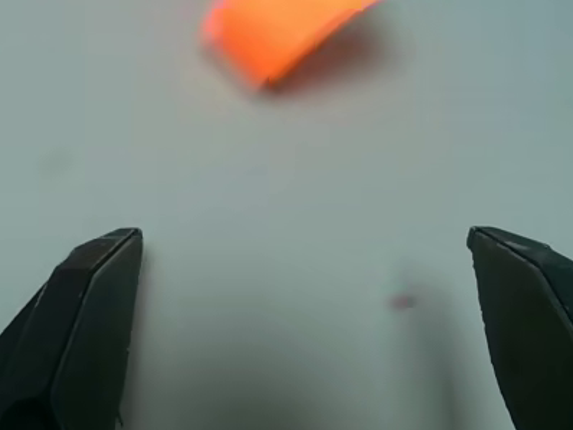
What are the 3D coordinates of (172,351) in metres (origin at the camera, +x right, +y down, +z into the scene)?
(-0.026, 0.032, 0.129)

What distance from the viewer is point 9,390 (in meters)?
0.07

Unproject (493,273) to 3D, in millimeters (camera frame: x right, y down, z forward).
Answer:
(42, 12, 117)

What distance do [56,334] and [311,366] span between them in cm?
7.6

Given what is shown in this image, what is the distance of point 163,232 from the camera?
14.4cm

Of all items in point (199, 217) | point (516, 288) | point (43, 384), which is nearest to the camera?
point (43, 384)

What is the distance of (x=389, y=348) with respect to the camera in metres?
0.15

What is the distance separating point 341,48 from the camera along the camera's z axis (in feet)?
0.70

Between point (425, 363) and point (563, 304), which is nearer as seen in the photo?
point (563, 304)

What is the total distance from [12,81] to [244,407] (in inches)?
4.08

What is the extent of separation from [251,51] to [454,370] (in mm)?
111

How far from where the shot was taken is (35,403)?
7.2cm

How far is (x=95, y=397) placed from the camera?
9.0 centimetres

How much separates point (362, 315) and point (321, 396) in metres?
0.03

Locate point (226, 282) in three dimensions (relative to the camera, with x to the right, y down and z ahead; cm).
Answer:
(-1.5, 1.7, 14.4)

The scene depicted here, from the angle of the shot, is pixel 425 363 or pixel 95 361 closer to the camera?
pixel 95 361

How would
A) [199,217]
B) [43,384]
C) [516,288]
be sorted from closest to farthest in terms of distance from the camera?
[43,384] < [516,288] < [199,217]

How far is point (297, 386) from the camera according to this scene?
0.14 meters

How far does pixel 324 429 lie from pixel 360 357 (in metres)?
0.02

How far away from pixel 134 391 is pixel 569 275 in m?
0.09

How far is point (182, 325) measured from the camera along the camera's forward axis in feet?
0.44

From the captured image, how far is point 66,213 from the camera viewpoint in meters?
0.14

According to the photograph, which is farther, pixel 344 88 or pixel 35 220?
pixel 344 88
